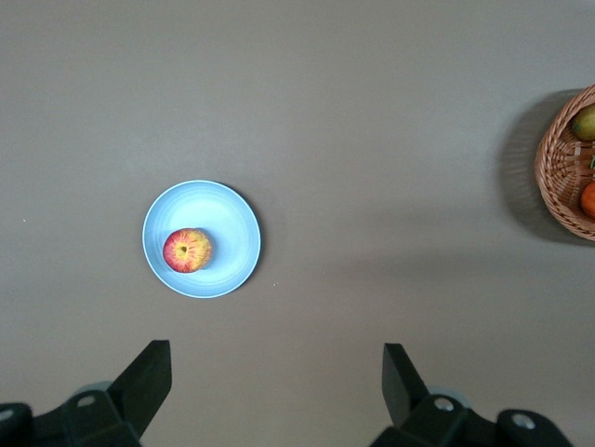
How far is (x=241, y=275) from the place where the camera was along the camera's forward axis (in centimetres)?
61.0

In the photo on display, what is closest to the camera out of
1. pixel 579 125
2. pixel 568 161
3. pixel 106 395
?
pixel 106 395

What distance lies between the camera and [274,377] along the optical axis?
65.3 cm

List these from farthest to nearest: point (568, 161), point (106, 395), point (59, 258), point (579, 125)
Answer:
point (59, 258), point (568, 161), point (579, 125), point (106, 395)

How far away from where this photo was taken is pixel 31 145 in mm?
610

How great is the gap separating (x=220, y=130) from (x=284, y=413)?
0.52m

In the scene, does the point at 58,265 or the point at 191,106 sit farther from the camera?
the point at 58,265

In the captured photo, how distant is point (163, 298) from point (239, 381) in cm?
20.4

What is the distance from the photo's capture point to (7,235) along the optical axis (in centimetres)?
63.2

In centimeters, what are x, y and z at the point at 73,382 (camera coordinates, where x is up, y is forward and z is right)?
(-28.8, 66.5, -42.2)

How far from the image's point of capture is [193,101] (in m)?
0.59

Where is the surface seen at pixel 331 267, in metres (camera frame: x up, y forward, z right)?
(-0.069, 0.624, 0.054)

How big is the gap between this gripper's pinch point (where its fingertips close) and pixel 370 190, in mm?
475

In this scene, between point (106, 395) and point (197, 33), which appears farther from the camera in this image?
point (197, 33)

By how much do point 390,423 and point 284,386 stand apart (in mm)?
207

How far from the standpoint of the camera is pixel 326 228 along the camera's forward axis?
2.018ft

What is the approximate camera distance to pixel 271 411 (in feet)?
2.17

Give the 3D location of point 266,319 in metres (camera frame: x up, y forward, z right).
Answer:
(-0.164, 0.639, -0.060)

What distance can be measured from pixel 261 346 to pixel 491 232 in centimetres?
44.6

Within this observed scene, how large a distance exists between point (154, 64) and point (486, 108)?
54.8cm

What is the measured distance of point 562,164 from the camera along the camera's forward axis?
1.884 feet

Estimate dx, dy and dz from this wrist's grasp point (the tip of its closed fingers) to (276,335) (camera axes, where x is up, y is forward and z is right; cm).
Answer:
(-13.0, 47.8, -3.2)

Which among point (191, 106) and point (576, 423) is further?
point (576, 423)

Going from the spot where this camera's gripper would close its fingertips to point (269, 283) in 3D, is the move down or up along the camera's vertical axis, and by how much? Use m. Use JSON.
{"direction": "down", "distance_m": 0.036}

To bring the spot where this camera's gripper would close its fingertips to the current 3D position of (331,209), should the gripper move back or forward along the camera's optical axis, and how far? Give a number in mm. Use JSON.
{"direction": "forward", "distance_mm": 446}

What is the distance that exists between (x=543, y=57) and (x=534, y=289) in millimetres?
381

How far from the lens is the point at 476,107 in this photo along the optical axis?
58.3 cm
